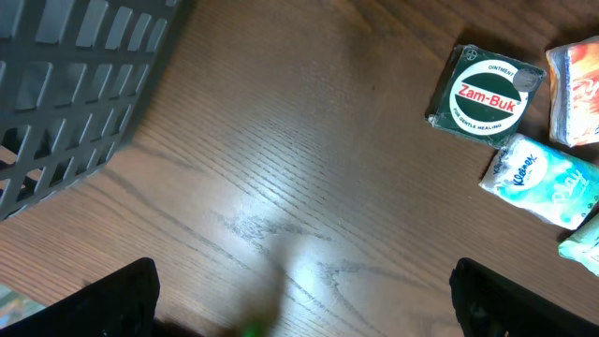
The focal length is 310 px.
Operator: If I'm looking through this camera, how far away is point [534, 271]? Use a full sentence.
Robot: The range from the camera to point [534, 271] is 0.283 m.
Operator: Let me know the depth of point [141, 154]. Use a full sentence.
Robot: The distance from the camera to point [141, 154] is 0.307 m.
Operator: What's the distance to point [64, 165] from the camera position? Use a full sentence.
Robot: Along the camera's viewing axis, point [64, 165] is 0.212 m out.
